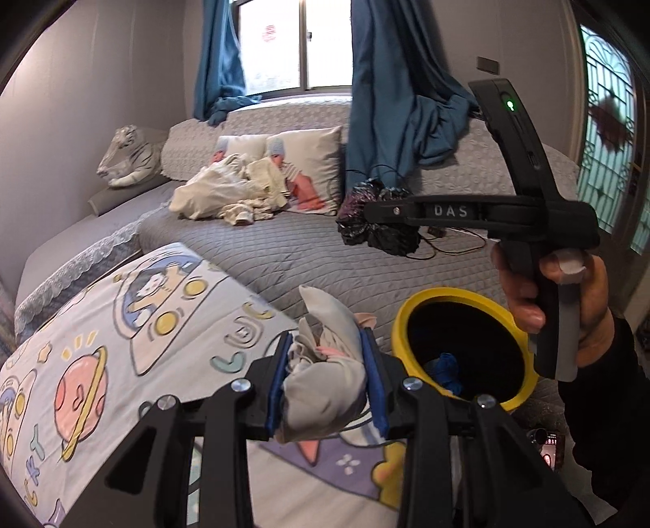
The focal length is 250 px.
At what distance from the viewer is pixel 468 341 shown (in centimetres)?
44.3

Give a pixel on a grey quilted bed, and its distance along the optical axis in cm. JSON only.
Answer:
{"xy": [325, 260], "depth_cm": 69.7}

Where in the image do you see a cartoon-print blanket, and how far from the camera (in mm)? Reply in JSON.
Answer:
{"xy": [122, 337], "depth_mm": 302}

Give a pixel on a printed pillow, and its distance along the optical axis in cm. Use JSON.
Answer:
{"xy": [313, 163], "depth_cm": 93.8}

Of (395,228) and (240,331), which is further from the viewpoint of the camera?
(240,331)

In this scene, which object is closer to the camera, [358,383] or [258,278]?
[358,383]

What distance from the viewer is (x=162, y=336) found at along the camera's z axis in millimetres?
313

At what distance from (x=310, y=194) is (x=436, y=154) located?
20.82 inches

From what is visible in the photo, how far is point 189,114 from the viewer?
1776mm

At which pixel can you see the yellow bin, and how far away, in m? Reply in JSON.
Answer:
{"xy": [410, 321], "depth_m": 0.394}

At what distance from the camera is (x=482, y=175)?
2.527 feet

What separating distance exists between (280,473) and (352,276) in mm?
502

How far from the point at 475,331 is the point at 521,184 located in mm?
416

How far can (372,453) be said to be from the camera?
0.200 meters

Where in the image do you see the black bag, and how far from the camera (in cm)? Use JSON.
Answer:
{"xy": [394, 239], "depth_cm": 19.7}

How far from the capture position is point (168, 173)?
164.8 centimetres

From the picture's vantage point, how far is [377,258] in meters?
0.711

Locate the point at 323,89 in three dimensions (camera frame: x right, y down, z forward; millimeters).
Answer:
(-14, -1261, 1339)

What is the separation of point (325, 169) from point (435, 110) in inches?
20.74

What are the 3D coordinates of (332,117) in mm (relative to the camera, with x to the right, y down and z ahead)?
(36, -748, 1004)

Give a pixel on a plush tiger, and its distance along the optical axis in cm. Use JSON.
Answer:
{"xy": [130, 159], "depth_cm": 137.4}

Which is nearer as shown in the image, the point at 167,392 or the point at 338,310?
the point at 338,310

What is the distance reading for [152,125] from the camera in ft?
5.087
